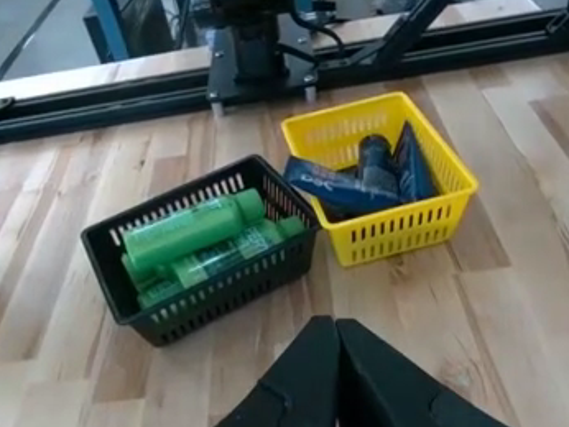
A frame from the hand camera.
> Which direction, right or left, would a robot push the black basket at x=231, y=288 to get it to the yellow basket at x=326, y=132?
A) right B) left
A) right
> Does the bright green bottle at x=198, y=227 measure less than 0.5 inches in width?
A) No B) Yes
A) No
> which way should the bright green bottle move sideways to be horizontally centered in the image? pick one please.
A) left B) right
B) right
